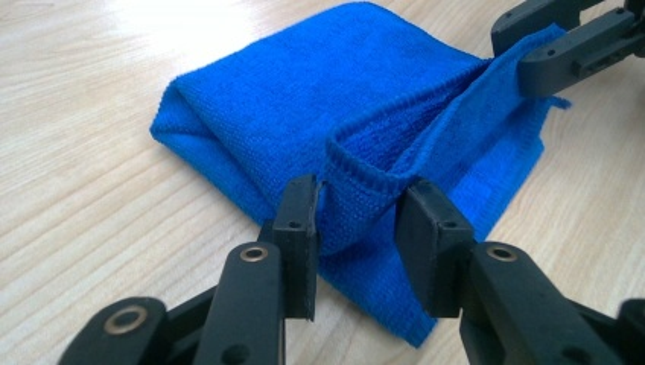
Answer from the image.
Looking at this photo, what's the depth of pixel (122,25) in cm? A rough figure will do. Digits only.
21
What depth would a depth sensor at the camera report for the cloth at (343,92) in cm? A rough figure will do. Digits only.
16
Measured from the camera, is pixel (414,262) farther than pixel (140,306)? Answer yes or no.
yes
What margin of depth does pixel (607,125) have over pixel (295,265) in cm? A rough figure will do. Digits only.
12
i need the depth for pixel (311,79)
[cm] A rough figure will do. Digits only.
16
